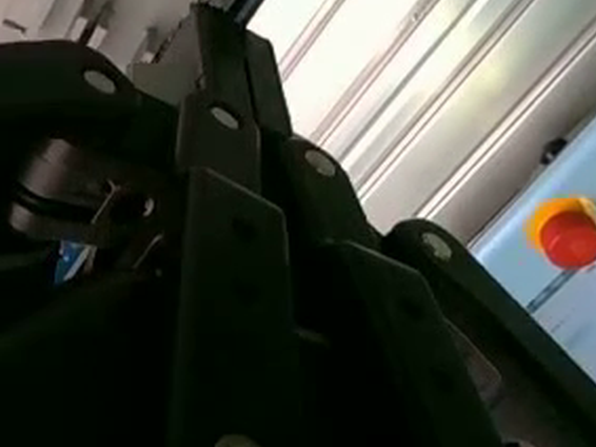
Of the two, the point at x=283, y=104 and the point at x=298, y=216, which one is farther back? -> point at x=283, y=104
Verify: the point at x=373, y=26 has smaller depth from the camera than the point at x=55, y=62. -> no
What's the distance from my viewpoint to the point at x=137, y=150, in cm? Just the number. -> 11.5
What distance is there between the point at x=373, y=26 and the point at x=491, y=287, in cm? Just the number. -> 31.8
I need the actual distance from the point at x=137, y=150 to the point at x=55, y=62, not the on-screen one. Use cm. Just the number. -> 1.7
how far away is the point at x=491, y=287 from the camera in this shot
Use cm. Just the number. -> 12.9
